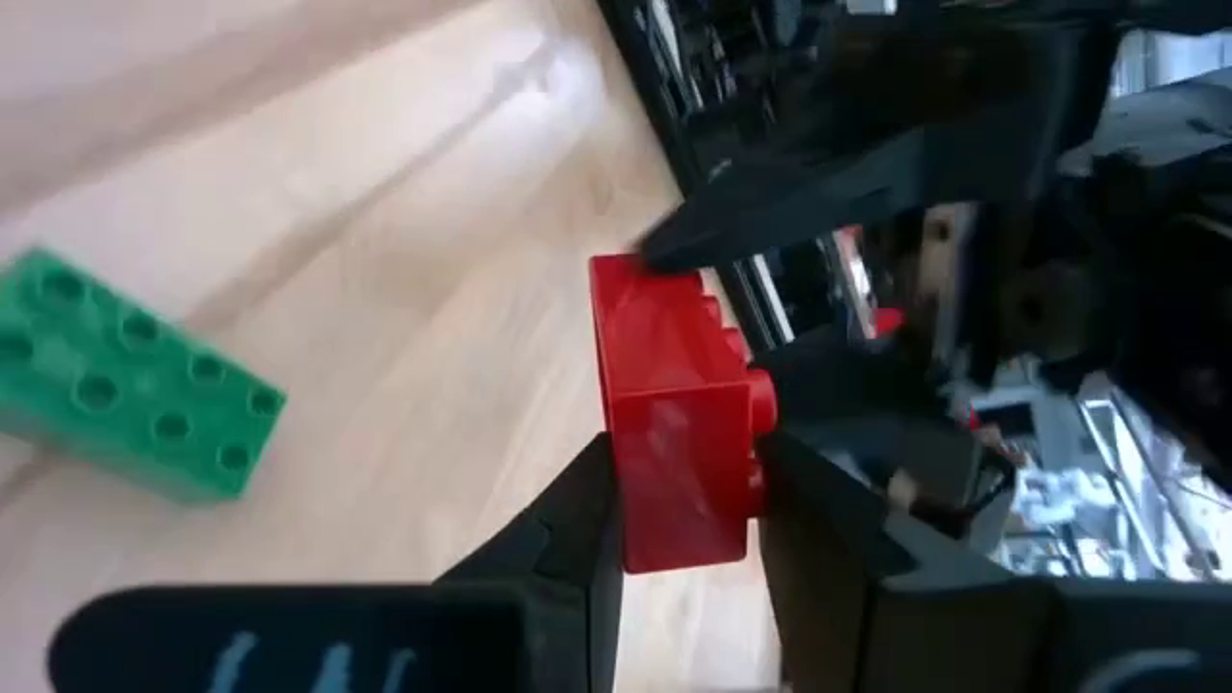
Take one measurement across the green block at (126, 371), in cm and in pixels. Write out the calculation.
Actual span ≈ 3.3 cm
Opposite edges: (83, 453), (155, 319)
Span in the image = sqrt((155 - 83)^2 + (453 - 319)^2) = 152 px
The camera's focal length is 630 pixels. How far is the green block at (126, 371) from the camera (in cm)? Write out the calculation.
Depth = focal length * actual span / span in the image = 630 * 3.3 / 152 = 13.7 cm
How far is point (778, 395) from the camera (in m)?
0.17
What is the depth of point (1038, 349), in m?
0.15
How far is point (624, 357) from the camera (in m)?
0.10
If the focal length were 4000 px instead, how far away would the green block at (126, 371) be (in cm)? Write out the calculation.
Depth = focal length * actual span / span in the image = 4000 * 3.3 / 152 = 86.8 cm
